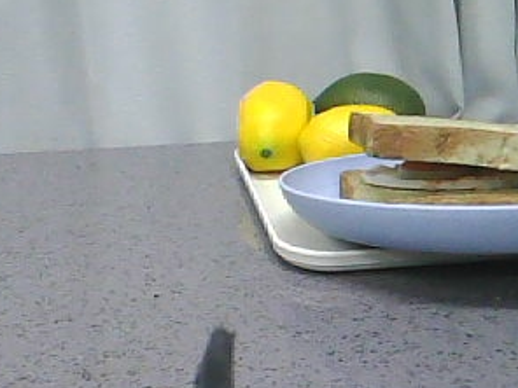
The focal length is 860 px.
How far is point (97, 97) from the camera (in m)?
0.771
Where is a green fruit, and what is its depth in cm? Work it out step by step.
Position in the image: (359, 88)
Endpoints: (323, 92), (419, 94)
Apparent size = sqrt((419 - 323)^2 + (94 - 92)^2) = 96 px
Actual size ≈ 7.3 cm
Distance = focal length * actual size / apparent size = 860 * 7.3 / 96 = 65.4 cm
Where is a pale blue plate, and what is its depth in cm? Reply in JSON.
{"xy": [515, 235], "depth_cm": 40.8}
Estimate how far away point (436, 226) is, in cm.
41.2
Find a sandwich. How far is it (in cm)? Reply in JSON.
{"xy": [445, 161], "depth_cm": 45.4}
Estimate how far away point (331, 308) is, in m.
0.441
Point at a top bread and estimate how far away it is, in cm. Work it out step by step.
Position in the image: (405, 138)
Endpoints: (481, 164), (485, 122)
Apparent size = sqrt((485 - 481)^2 + (164 - 122)^2) = 42 px
Actual size ≈ 2.3 cm
Distance = focal length * actual size / apparent size = 860 * 2.3 / 42 = 47.1 cm
